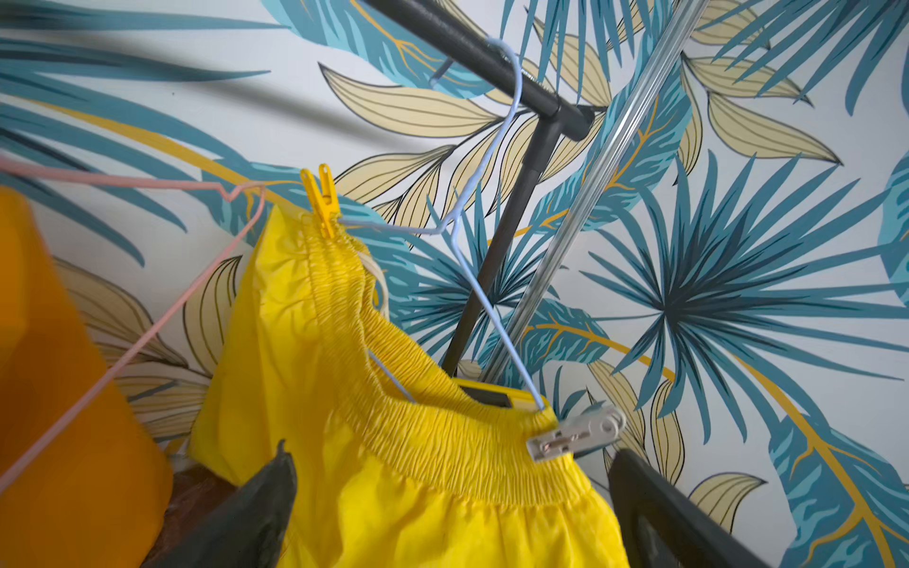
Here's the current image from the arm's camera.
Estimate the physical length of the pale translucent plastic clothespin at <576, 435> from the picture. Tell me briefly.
Looks like 5.8 centimeters.

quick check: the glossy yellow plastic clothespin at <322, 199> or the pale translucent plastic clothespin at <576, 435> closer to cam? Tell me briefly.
The pale translucent plastic clothespin is nearer the lens.

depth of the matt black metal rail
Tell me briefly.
About 16.4 centimeters from the camera.

